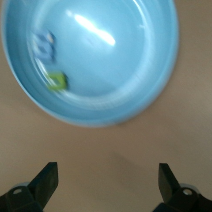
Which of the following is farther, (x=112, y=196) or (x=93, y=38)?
(x=112, y=196)

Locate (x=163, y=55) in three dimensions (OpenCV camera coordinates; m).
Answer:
(0.065, -0.058, 0.191)

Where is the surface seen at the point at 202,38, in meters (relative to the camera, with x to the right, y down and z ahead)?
(0.114, -0.079, 0.192)

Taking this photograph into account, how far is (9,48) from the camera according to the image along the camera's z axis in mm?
214

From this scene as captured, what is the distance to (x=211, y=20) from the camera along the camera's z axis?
0.186 m

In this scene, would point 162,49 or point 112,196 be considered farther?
point 112,196

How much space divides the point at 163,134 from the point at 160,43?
115 mm

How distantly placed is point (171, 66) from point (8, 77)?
0.219 metres

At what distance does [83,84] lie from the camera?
226 mm

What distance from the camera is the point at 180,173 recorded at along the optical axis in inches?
9.12

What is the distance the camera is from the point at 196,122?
213 millimetres

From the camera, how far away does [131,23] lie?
0.657ft

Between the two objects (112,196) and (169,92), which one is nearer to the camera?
(169,92)

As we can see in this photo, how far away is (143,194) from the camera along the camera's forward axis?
0.819ft

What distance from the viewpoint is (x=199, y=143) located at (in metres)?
0.218

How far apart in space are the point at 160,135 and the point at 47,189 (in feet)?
0.500

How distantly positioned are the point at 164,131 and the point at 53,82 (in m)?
0.160
